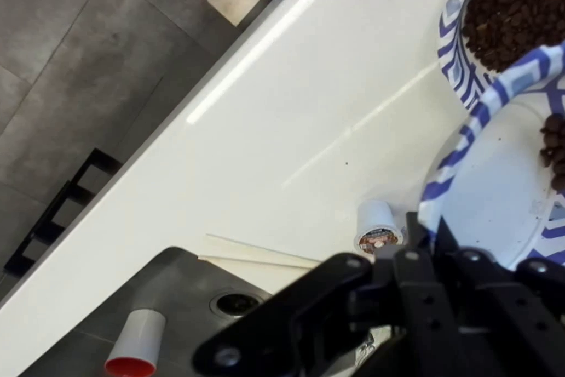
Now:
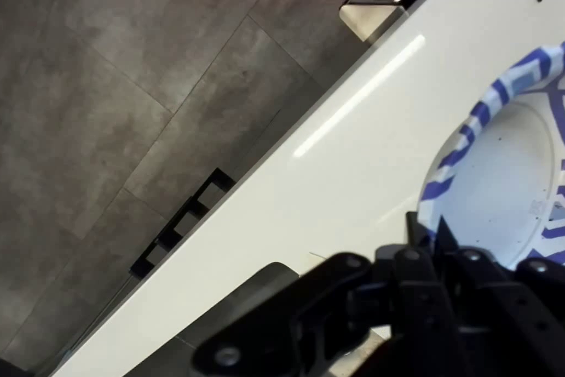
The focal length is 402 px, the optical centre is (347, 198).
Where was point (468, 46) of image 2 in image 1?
[336, 36]
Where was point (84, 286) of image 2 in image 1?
out of view
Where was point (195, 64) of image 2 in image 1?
[51, 26]
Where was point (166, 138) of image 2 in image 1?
[27, 113]
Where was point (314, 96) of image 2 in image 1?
[200, 61]
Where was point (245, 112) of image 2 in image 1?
[122, 79]
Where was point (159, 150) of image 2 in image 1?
[20, 127]
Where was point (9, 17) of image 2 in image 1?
out of view
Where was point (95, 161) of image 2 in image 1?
out of view
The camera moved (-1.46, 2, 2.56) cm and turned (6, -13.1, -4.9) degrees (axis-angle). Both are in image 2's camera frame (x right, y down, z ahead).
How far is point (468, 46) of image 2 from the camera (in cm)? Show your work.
In image 1: (336, 36)
Lens distortion: small
Corrected for the turn = (336, 36) rotated by (-6, 13.1, 4.9) degrees = (440, 84)
Disparity in y = 84 - 46 = 38 px
Pixels from centre = 84 - 198 = -114 px
Depth = (focal length × move down - pixels from centre × move ahead) / disparity = (402 × 2 - (-114) × 2.56) / 38 = (804 - (-291.84)) / 38 = 1095.84 / 38 = 28.8 cm
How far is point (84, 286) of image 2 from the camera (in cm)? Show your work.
In image 1: out of view, so can't triangulate
Depth by eye ≈ 204.8 cm
